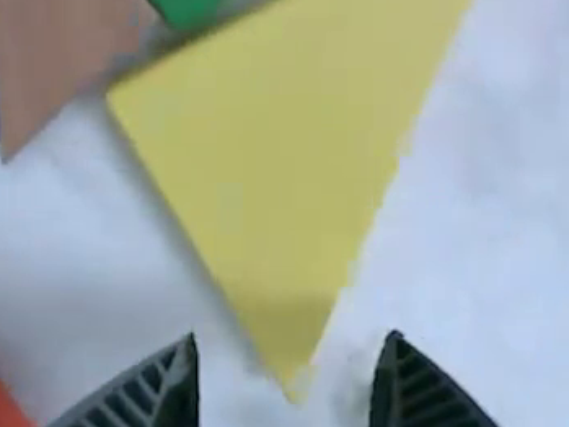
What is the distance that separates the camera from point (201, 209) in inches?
4.83

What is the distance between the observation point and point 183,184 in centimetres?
12.1

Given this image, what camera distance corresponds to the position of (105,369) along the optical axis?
15.1 centimetres

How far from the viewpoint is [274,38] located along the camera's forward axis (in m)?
0.11

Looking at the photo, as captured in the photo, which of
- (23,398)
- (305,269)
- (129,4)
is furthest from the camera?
(23,398)

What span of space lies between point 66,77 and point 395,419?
2.76 inches

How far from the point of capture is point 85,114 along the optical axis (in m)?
0.13

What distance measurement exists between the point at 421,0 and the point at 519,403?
0.10m

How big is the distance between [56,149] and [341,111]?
51mm

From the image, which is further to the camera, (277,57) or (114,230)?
(114,230)

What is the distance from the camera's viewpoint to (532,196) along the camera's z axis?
151mm

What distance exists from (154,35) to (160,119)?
0.02 metres

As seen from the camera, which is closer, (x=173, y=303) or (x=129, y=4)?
(x=129, y=4)

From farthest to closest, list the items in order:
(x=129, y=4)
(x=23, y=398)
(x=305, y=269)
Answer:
(x=23, y=398)
(x=305, y=269)
(x=129, y=4)

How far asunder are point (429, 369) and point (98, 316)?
6.8cm

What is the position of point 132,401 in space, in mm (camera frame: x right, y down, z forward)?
(-22, 28, 106)

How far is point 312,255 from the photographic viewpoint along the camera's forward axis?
12.9 centimetres

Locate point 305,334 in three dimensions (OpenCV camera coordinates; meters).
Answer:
(0.004, 0.023, 0.137)

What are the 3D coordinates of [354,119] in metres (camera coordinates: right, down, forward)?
(0.011, -0.015, 0.119)

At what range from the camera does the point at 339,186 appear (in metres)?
0.12

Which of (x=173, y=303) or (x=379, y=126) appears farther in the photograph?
(x=173, y=303)

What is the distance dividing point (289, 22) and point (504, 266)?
0.250 feet

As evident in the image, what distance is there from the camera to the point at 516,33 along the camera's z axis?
135 millimetres
